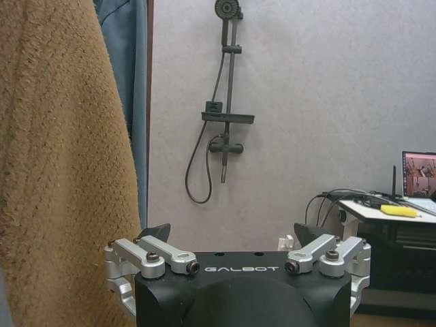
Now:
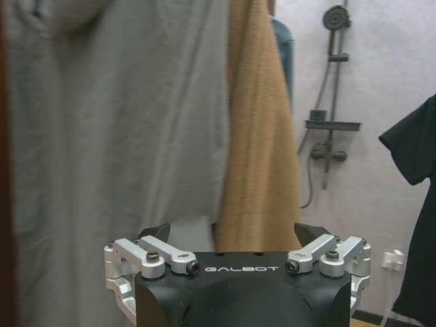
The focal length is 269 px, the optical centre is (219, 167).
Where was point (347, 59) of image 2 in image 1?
[240, 51]
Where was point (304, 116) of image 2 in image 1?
[200, 108]
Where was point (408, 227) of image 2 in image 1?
[297, 213]
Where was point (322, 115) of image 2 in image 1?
[218, 107]
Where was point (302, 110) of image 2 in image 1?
[199, 101]
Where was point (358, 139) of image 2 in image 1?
[253, 131]
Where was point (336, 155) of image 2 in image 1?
[233, 148]
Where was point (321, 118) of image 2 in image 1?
[217, 110]
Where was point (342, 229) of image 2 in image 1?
[242, 221]
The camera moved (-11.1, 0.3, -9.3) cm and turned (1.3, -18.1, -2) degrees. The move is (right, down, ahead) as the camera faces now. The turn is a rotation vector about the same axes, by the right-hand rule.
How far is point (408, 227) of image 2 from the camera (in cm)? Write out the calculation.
In image 1: (297, 213)
Lens distortion: small
Without the rotation = (297, 213) rotated by (-1.3, 18.1, 2) degrees = (401, 232)
Disparity in x = 401 - 408 = -7 px, too small to triangulate
Depth: about 142.9 cm
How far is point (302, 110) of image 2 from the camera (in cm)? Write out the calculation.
In image 1: (199, 101)
Lens distortion: small
Without the rotation = (199, 101) rotated by (-1.3, 18.1, 2) degrees = (287, 107)
Disparity in x = 287 - 302 = -15 px
Pixels from centre = 287 - 219 = 68 px
Depth = (focal length * move right - pixels from centre * move ahead) / disparity = (269 * (-11.1) - 68 * (-9.3)) / (-15) = (-2985.9 - (-632.4)) / (-15) = -2353.5 / (-15) = 156.9 cm
